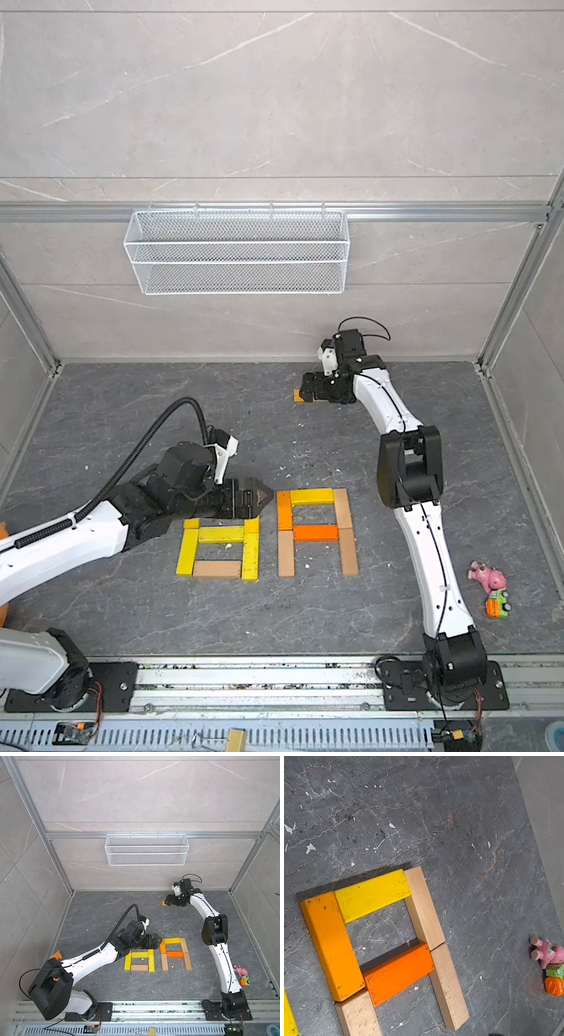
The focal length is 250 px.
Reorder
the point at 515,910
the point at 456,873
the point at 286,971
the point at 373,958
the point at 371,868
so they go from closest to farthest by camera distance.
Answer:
the point at 286,971 → the point at 373,958 → the point at 371,868 → the point at 456,873 → the point at 515,910

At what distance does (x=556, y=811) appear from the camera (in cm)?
62.9

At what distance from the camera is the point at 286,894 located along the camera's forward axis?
0.639 ft

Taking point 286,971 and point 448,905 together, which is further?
point 448,905

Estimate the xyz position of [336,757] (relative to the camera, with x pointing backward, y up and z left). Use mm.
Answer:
(-265, 140, 95)

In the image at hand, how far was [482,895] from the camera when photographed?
41.3cm

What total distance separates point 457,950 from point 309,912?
20.9cm

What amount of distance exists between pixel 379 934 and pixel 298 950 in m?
0.088

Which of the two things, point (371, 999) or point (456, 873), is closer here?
point (371, 999)

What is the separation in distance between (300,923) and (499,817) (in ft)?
1.358

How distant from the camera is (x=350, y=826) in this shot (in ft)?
0.852

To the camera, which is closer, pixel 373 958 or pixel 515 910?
pixel 373 958

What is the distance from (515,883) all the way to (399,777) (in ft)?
0.911

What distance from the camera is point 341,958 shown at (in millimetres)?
206

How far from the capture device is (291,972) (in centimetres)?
18.5

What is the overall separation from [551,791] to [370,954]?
55.8 cm

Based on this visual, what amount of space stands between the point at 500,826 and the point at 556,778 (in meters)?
0.212

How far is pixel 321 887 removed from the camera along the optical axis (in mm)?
220

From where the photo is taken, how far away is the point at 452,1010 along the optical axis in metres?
0.292

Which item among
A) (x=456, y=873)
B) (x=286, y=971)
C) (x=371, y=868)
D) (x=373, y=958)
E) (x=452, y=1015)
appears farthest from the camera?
(x=456, y=873)

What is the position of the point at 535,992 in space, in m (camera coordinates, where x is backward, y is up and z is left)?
(-0.463, -0.153, -0.178)

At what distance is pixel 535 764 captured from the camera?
636 mm

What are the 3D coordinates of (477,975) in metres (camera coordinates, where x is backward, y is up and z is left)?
(-0.361, -0.102, -0.068)
